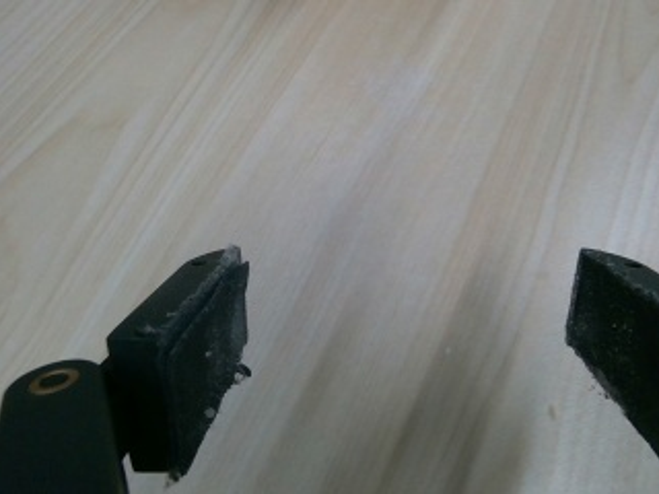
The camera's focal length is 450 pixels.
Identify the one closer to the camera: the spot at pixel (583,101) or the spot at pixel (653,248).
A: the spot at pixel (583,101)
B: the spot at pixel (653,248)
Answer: B
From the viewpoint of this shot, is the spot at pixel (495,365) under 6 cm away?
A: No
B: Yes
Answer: A
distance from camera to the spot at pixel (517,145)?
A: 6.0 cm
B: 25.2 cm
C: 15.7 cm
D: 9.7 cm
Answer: C
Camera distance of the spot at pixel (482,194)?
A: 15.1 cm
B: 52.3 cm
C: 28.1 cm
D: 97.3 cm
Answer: A
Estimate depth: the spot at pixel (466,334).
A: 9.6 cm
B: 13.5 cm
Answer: B
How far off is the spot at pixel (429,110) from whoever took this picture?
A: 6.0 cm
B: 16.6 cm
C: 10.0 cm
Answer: B
